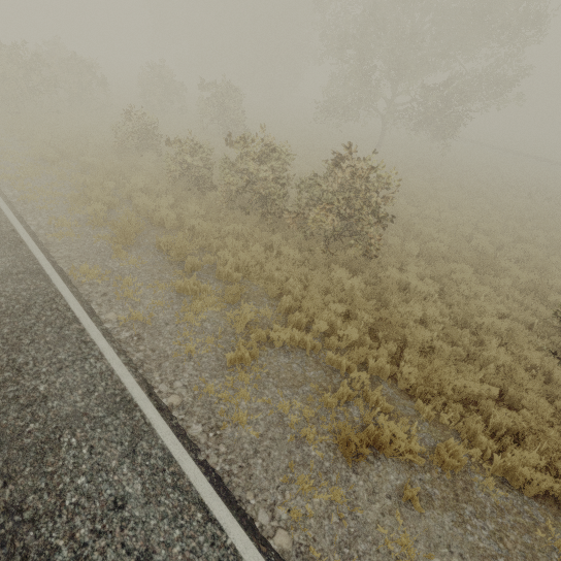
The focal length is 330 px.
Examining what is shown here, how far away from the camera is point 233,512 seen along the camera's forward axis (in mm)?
3953

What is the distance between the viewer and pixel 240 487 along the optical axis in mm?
4277

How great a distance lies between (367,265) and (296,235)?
2339mm

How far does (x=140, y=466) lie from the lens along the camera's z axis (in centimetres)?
409

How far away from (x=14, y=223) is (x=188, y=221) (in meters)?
4.45

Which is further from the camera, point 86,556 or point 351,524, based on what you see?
point 351,524

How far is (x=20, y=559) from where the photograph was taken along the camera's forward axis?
124 inches

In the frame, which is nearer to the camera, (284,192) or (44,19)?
(284,192)

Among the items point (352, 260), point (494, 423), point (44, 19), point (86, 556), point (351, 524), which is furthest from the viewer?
point (44, 19)

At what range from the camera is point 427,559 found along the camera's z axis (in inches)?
161

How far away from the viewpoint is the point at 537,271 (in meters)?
11.2

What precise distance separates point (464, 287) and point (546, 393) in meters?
3.19

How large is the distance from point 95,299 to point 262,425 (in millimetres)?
4249

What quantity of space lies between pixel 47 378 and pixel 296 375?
3937 mm

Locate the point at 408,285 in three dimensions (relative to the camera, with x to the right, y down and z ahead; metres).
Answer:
(3.60, 0.11, 9.54)

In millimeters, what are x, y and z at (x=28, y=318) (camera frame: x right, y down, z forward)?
(-4478, 661, 5642)

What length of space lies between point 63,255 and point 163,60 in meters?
21.9

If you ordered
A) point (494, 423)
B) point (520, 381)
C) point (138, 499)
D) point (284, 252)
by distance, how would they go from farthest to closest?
point (284, 252) → point (520, 381) → point (494, 423) → point (138, 499)

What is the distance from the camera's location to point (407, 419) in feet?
18.4

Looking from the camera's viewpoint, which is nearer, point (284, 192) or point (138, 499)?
point (138, 499)

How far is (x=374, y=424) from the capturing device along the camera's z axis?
5494 mm

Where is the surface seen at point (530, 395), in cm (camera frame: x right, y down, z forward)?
(464, 213, 648)
